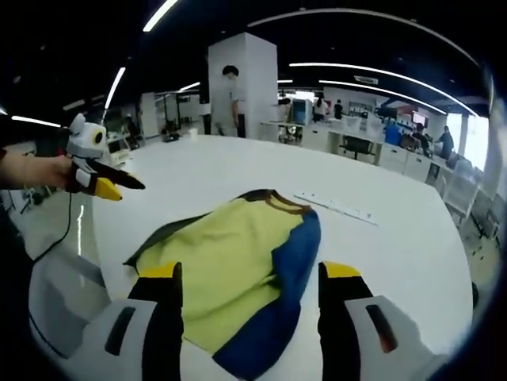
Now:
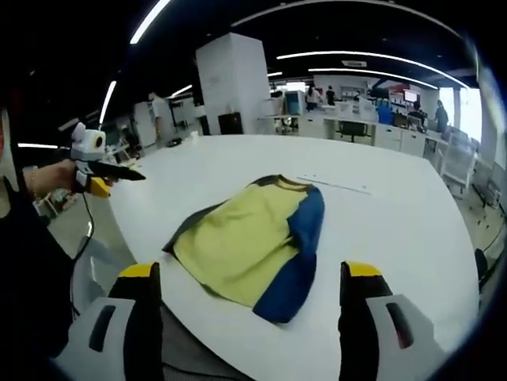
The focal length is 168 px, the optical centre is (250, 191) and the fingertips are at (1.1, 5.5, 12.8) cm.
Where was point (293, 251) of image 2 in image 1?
[273, 294]
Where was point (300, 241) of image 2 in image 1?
[283, 283]
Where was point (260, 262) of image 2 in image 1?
[231, 300]
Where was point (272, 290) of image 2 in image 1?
[240, 338]
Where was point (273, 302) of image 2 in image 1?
[240, 354]
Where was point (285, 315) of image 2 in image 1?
[250, 374]
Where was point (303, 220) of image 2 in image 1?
[292, 254]
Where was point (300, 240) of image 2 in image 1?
[284, 281]
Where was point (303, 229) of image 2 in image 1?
[289, 268]
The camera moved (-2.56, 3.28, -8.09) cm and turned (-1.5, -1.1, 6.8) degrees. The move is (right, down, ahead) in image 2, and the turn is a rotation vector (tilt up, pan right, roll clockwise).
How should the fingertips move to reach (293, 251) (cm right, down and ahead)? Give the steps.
Same point in image 1: (273, 294)
Lens distortion: too large to triangulate
Depth by eye ~ 32.9 cm
Right of the camera ~ 9.1 cm
Down from the camera ~ 12.6 cm
From the fingertips = (right, down, depth) - fingertips = (9.1, 12.6, 32.9) - (1.1, 5.5, 12.8) = (8.0, 7.1, 20.1) cm
If I closed now, would that point be between the fingertips? no
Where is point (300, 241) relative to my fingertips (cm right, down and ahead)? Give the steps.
Same point in image 1: (283, 283)
Lens distortion: too large to triangulate
Depth by eye ~ 31.1 cm
Right of the camera ~ 10.0 cm
Down from the camera ~ 10.0 cm
From the fingertips = (right, down, depth) - fingertips = (10.0, 10.0, 31.1) - (1.1, 5.5, 12.8) = (8.9, 4.5, 18.3) cm
If I closed now, would that point be between the fingertips? no
